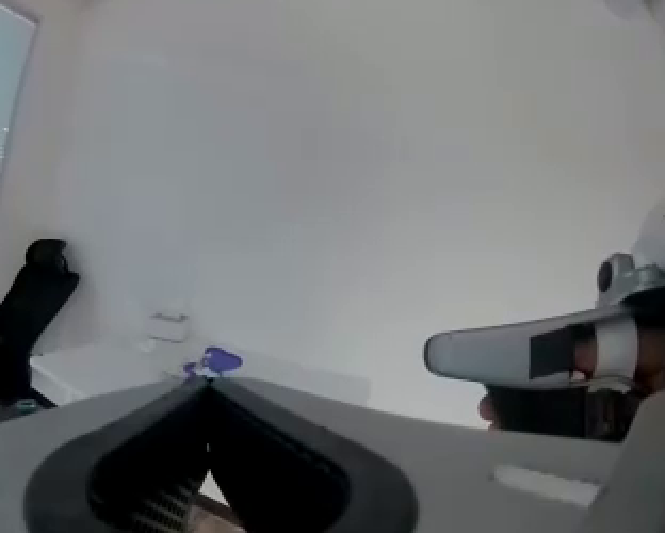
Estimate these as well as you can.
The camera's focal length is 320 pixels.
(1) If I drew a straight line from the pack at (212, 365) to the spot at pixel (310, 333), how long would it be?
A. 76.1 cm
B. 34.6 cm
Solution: B. 34.6 cm
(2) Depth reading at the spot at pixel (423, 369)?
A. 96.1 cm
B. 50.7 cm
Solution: A. 96.1 cm
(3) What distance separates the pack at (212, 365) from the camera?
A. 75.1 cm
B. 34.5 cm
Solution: A. 75.1 cm
